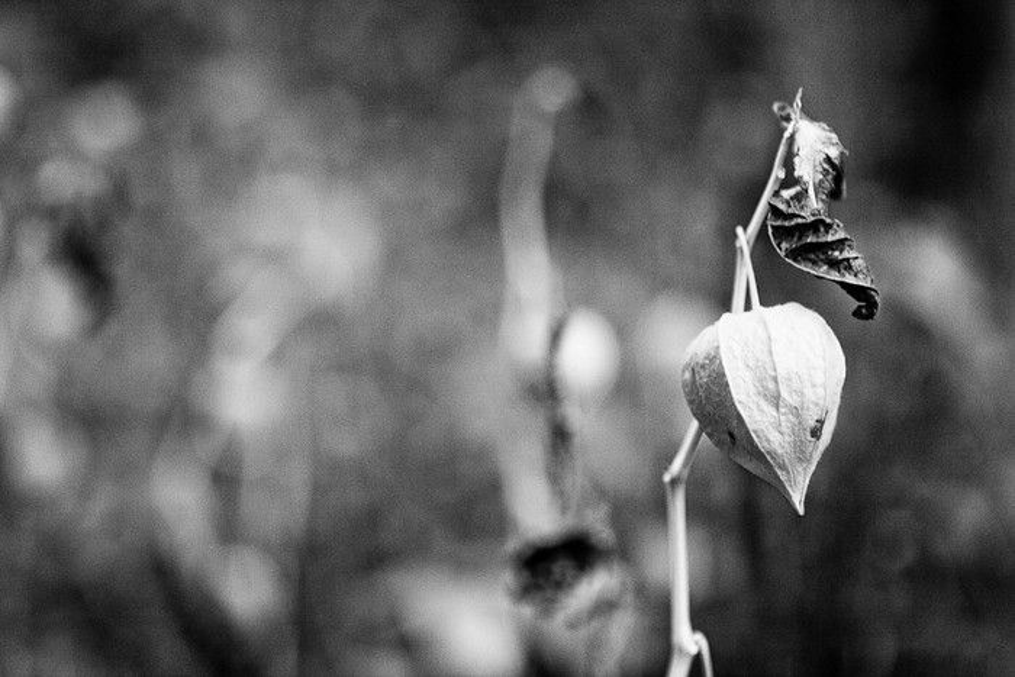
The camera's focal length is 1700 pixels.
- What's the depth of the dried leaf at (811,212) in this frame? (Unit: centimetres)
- About 37.5 centimeters.
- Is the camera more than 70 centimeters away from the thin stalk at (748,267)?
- Nope.
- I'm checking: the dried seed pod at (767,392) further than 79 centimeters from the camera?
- Nope.
